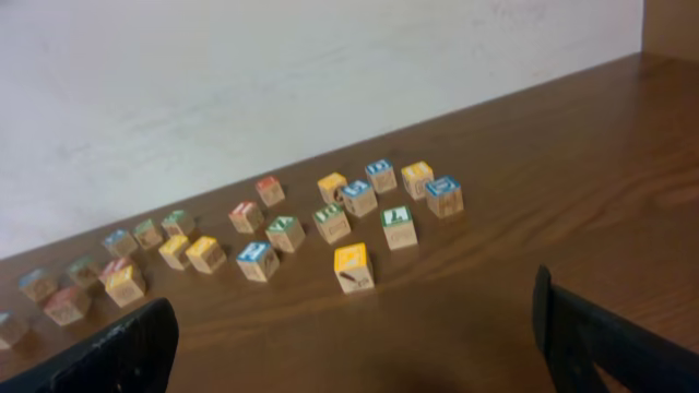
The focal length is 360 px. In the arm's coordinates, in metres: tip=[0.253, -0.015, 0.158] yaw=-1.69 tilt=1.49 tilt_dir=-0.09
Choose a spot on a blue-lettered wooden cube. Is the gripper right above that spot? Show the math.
Blue-lettered wooden cube: at (379, 169)
Going straight down, the gripper lands: below the image
Offset right in the image ≈ 0.004 m
Offset up in the image ≈ 0.352 m
Image right, in the arm's axes = (cos(yaw), sin(yaw)) = (cos(-1.69), sin(-1.69)) = (-0.119, -0.993)
Image up, in the arm's axes = (-sin(yaw), cos(yaw)) = (0.993, -0.119)
Move = offset right * image right + offset up * image up = 0.004 * (-0.119, -0.993) + 0.352 * (0.993, -0.119) = (0.349, -0.046) m
Target = tip + move = (0.253, -0.015) + (0.349, -0.046) = (0.602, -0.061) m
Length of the move = sqrt(0.349^2 + (-0.046)^2) = 0.352 m
Lined up (within 0.02 m)? 0.352 >= 0.02, so no
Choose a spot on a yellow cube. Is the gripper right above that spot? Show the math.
Yellow cube: at (418, 175)
Going straight down, the gripper lands: below the image
Offset right in the image ≈ 0.049 m
Offset up in the image ≈ 0.315 m
Image right, in the arm's axes = (cos(yaw), sin(yaw)) = (cos(-1.69), sin(-1.69)) = (-0.119, -0.993)
Image up, in the arm's axes = (-sin(yaw), cos(yaw)) = (0.993, -0.119)
Move = offset right * image right + offset up * image up = 0.049 * (-0.119, -0.993) + 0.315 * (0.993, -0.119) = (0.307, -0.086) m
Target = tip + move = (0.253, -0.015) + (0.307, -0.086) = (0.560, -0.101) m
Length of the move = sqrt(0.307^2 + (-0.086)^2) = 0.319 m
Lined up (within 0.02 m)? 0.319 >= 0.02, so no
